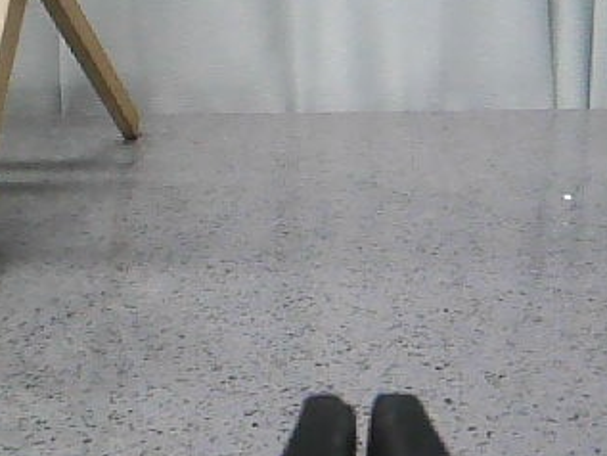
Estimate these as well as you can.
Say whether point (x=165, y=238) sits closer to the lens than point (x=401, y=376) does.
No.
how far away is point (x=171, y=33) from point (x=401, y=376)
Roughly 0.433 m in a straight line.
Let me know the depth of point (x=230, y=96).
It's roughly 0.721 m from the lens.
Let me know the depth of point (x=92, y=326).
It's roughly 0.394 m from the lens.
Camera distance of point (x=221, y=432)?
Somewhere near 0.316 m.
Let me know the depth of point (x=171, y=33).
Close to 0.703 m.
